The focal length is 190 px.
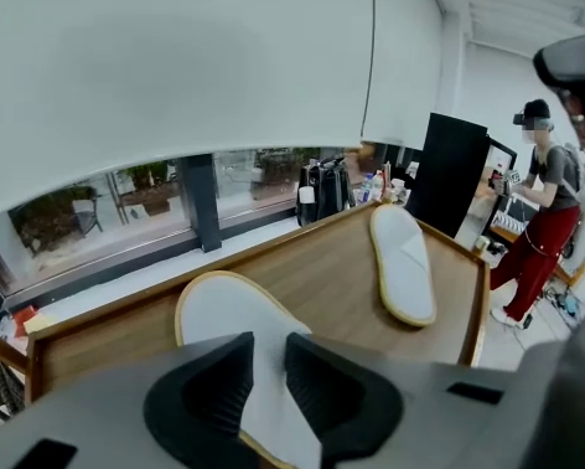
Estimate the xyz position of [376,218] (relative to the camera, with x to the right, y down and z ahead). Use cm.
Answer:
(16.9, -3.2, 36.6)

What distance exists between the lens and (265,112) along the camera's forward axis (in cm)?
53.3

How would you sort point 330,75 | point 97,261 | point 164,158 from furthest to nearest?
point 330,75 > point 97,261 > point 164,158

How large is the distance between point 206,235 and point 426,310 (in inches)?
25.74

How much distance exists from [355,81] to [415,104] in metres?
1.07

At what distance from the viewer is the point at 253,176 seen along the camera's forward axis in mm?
1031

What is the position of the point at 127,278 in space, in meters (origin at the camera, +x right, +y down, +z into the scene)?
(-0.568, 0.150, 0.493)

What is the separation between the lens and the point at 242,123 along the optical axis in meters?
0.50

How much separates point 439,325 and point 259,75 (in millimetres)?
703

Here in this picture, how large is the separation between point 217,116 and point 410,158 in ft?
7.24

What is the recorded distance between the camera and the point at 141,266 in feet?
1.78

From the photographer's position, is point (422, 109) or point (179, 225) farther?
point (422, 109)

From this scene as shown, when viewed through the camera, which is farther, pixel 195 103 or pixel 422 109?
pixel 422 109

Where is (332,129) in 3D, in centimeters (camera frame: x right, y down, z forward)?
(18.5, -46.5, 77.6)

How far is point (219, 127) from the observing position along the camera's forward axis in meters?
0.46

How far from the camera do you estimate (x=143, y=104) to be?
302 millimetres

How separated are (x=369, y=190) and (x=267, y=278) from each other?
3.721 ft

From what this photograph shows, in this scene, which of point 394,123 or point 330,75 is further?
point 394,123

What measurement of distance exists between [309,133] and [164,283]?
72.1cm

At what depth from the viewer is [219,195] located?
0.92 meters

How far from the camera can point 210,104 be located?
0.41 meters

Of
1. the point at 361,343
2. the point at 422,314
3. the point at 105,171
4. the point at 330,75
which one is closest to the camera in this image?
the point at 361,343

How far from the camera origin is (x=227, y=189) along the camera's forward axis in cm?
93.9
